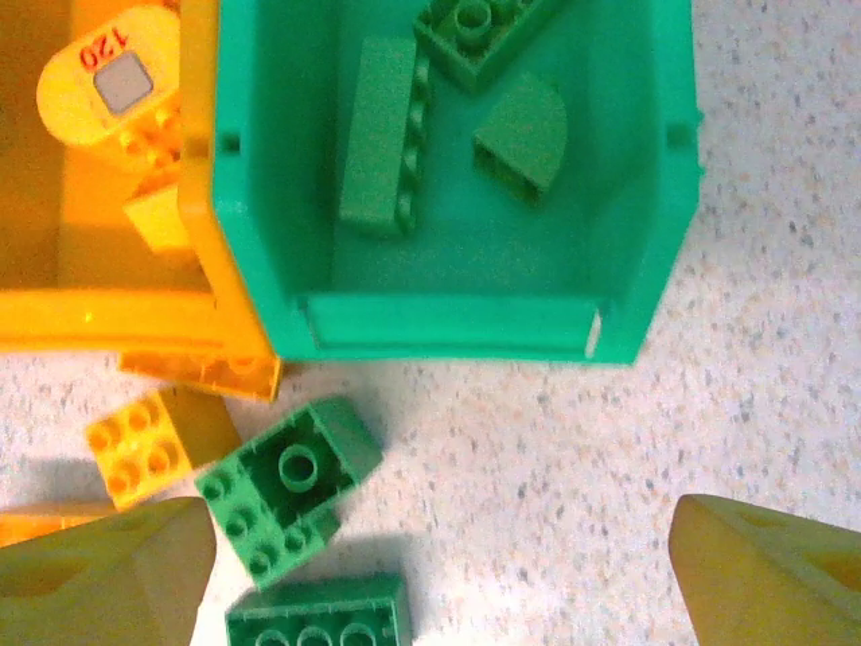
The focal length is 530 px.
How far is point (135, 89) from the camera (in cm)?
18.8
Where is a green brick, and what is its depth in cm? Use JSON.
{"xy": [342, 611], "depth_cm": 19.3}
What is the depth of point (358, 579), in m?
0.207
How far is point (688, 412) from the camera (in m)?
0.197
